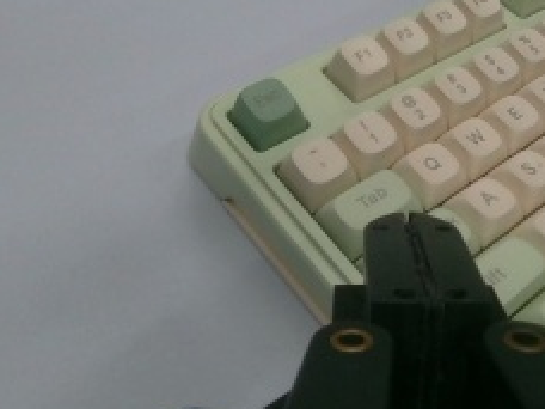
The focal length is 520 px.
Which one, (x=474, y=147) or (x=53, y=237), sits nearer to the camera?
(x=474, y=147)

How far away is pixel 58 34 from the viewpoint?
0.26 meters

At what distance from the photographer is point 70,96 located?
0.748 ft

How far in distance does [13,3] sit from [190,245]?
0.564 ft

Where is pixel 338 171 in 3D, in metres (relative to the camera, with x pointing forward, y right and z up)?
(0.148, 0.019, 0.010)

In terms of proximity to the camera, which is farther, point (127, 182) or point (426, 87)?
point (127, 182)

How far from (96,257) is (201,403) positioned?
6.2 centimetres

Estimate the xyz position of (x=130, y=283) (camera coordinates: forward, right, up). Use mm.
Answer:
(171, -44, -25)

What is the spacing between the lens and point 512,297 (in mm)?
124

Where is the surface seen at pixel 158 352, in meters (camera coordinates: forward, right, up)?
(0.156, -0.032, -0.043)

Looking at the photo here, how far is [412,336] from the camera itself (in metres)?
0.07

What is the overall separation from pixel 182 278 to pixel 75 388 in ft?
0.14

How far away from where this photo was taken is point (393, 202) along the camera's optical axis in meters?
0.14

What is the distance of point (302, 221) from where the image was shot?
147mm

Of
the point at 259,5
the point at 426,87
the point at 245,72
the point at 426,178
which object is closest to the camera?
the point at 426,178

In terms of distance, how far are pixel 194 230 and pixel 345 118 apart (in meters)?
0.06

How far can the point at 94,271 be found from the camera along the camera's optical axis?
0.17 m

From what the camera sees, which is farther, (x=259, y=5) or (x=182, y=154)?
(x=259, y=5)

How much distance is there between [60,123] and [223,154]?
0.287ft

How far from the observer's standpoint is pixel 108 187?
19.6 centimetres

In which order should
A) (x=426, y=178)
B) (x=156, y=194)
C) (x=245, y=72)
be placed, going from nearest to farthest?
1. (x=426, y=178)
2. (x=156, y=194)
3. (x=245, y=72)

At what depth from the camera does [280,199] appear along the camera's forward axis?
15.2 cm

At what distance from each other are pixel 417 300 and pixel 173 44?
20.5 cm
